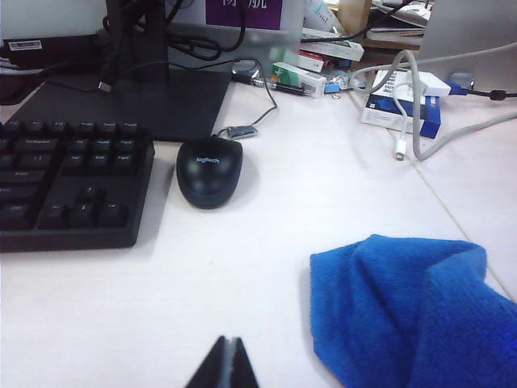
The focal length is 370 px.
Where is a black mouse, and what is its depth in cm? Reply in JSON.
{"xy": [210, 170], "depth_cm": 32.2}
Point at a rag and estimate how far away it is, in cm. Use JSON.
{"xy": [413, 311], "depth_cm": 22.2}
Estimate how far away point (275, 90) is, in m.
0.568
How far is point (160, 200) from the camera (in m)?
0.330
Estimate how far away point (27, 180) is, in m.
0.283
